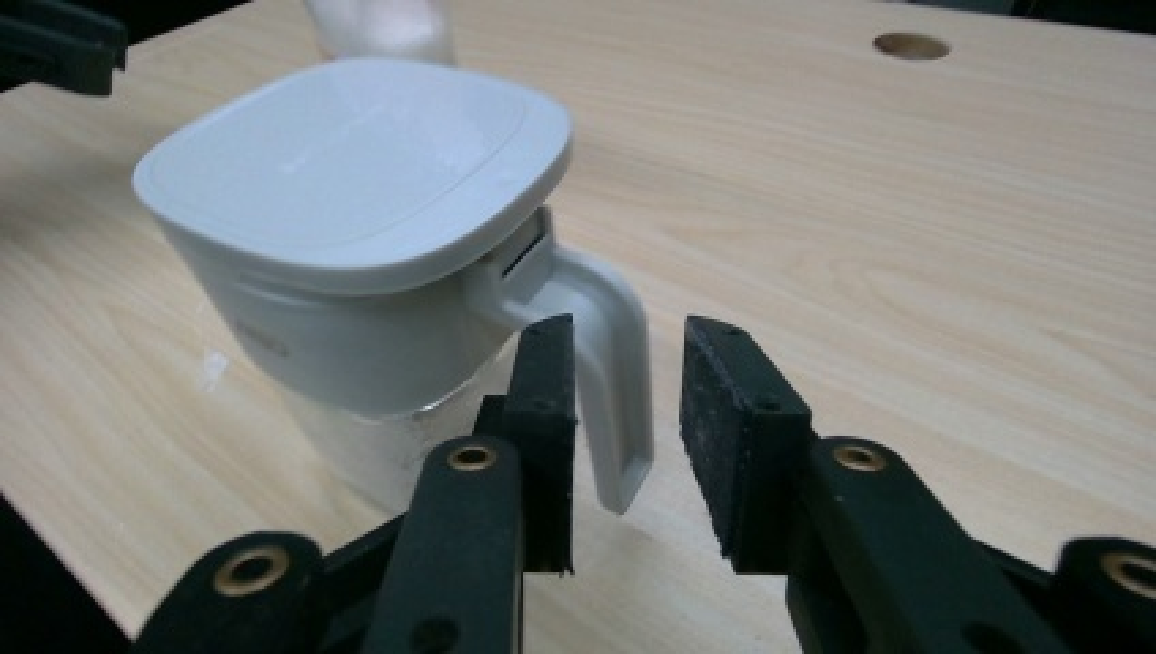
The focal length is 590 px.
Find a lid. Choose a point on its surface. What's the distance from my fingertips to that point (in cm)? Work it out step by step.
Where the fingertips would meet: pixel (623, 361), depth ≈ 11.2 cm
Lid: pixel (358, 175), depth ≈ 12.7 cm
Forward = object depth − fingertip depth = 12.7 − 11.2 = 1.5 cm
Right of the fingertips ≈ -5.6 cm
Down from the fingertips ≈ -3.9 cm
Distance = √(forward² + right² + down²) = √(1.5² + (-5.6)² + (-3.9)²) = 7.0 cm
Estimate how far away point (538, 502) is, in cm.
7.5
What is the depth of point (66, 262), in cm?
29.1
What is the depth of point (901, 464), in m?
0.07
